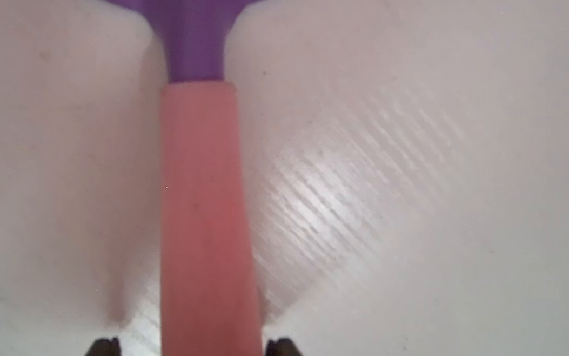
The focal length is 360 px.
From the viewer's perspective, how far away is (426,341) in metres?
0.127

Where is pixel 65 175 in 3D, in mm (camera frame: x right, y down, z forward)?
(-58, 0, 86)

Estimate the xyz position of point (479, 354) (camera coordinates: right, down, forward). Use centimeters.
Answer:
(5.7, 5.0, 13.2)

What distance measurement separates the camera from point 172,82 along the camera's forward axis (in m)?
0.082

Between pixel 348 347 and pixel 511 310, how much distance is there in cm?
4.9

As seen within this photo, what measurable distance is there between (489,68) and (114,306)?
0.117 m

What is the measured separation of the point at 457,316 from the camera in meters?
0.126

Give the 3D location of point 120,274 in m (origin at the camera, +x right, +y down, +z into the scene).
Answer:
(-0.048, 0.026, 0.099)

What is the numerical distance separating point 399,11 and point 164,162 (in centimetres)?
6.5

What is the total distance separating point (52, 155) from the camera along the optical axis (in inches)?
3.30

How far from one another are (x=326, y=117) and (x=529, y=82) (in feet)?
0.166

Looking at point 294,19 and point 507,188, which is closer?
point 294,19

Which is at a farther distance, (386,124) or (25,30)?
(386,124)

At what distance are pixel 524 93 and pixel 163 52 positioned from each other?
3.59 inches

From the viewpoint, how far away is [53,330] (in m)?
0.100

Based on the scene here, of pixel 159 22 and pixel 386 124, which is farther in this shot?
pixel 386 124

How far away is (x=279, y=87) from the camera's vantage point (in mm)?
92

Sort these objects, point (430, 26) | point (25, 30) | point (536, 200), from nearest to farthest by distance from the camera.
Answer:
point (25, 30) < point (430, 26) < point (536, 200)

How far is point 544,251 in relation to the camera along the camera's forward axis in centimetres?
12.4

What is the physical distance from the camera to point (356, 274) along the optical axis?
0.375 ft

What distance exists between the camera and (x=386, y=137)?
0.337 ft

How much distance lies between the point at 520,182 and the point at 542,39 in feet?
0.112

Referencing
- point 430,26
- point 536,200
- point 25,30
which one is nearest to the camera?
point 25,30
